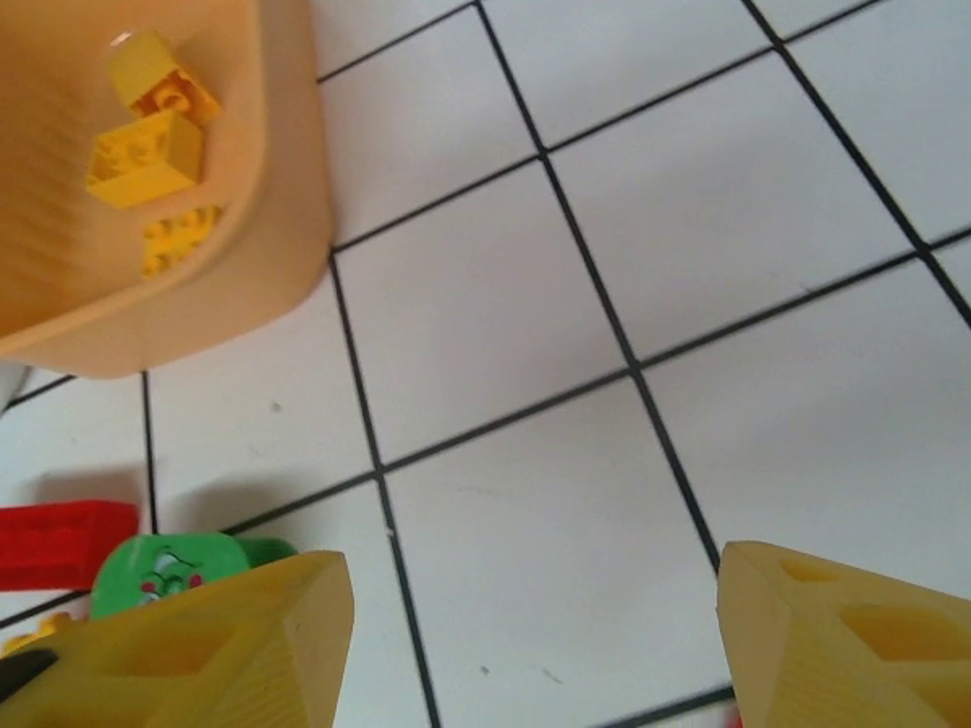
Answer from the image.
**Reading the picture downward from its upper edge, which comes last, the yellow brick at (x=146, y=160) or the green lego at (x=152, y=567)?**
The green lego

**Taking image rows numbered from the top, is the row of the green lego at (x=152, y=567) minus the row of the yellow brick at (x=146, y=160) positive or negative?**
Positive

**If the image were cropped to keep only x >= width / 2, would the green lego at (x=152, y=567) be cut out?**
Yes

